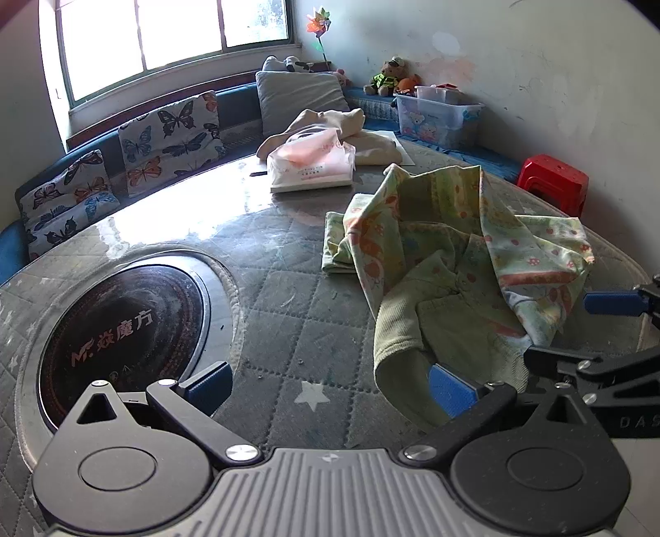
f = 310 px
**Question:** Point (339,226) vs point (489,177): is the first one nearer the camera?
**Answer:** yes

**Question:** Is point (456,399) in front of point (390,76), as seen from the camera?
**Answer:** yes

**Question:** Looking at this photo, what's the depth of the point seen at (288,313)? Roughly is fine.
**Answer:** 258 millimetres

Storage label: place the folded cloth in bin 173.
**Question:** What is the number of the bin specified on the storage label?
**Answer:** 173

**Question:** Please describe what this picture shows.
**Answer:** A robotic gripper is positioned over a round table with a grey quilted cover, on which lie crumpled cloths and a plastic packet, with a blue cushioned window seat and pillows behind it.

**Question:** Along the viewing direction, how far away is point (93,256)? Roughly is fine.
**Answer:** 359 millimetres

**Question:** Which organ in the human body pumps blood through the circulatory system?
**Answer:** The heart

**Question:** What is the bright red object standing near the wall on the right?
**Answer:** A plastic stool

